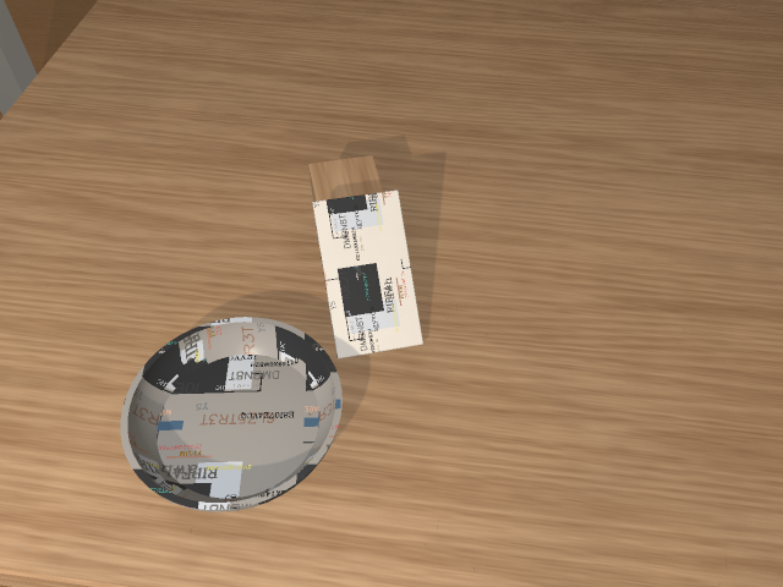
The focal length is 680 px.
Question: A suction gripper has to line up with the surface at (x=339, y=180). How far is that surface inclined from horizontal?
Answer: 0 degrees

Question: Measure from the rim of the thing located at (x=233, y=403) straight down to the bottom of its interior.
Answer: 2.0 cm

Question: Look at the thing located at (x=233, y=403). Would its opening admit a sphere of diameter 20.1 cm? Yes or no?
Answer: No

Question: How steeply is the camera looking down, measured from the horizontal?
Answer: 51 degrees

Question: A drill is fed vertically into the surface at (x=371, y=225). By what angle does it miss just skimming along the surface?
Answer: 53 degrees

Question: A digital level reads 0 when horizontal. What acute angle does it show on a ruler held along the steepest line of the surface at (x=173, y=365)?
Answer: 60 degrees

